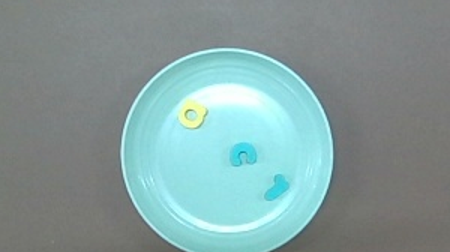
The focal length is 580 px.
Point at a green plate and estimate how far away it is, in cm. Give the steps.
Position in the image: (216, 201)
Endpoints: (122, 153), (332, 153)
Size in the image = 332 - 122 = 210 px
Actual size ≈ 19.5 cm
Distance = focal length · actual size / size in the image = 580 · 19.5 / 210 = 53.9 cm
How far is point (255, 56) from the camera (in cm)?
52.5
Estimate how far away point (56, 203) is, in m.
0.565
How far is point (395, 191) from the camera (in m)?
0.579
